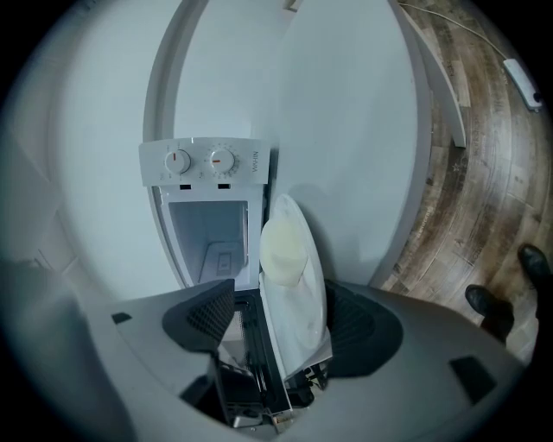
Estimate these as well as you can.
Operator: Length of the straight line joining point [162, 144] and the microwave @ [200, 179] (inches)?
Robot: 3.5 in
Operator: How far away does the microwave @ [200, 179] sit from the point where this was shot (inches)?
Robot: 8.0 in
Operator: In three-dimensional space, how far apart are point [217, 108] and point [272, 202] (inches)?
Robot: 35.7 in
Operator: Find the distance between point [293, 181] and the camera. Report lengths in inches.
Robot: 6.8 in
